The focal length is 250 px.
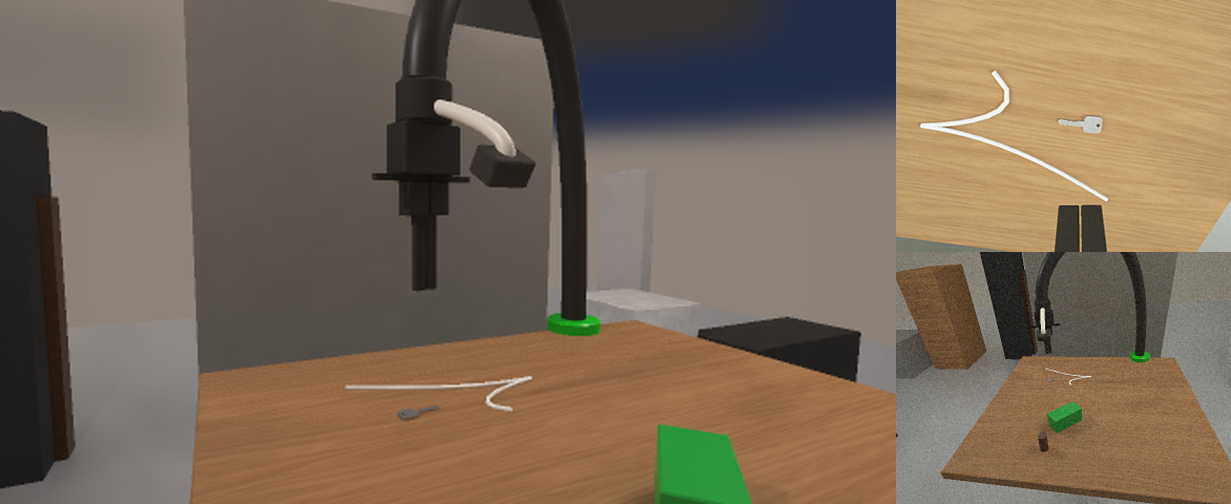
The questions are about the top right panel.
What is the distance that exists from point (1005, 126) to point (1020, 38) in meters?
0.090

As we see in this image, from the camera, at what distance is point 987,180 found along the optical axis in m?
0.297

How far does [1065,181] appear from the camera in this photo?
11.49 inches

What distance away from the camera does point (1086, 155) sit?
274 mm

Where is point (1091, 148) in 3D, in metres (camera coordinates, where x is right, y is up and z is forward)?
(0.031, -0.025, 0.270)

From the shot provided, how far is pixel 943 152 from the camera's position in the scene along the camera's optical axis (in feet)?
0.928

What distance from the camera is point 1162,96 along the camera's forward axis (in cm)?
24.0

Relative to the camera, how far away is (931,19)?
0.732ft

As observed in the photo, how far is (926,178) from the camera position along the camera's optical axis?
0.300 m

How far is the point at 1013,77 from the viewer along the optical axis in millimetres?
241

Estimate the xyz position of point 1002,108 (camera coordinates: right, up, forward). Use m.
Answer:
(-0.060, 0.017, 0.250)

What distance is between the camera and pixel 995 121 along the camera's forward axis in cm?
26.2

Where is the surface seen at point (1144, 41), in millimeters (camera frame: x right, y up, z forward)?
(72, 74, 220)
